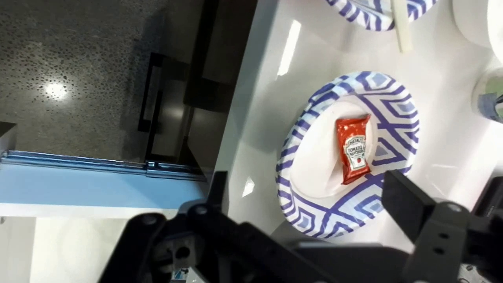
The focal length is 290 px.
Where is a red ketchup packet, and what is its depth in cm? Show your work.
Location: (350, 127)
Endpoints: (353, 119), (353, 181)
Size in the image = 181 - 119 = 62 px
Physical size ≈ 6.1 cm
Depth = focal length · physical size / size in the image = 290 · 6.1 / 62 = 28.5 cm
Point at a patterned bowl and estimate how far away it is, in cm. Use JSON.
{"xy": [325, 217], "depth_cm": 26.7}
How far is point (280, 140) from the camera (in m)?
0.252
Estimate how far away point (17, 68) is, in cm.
84.2
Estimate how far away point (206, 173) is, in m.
0.322
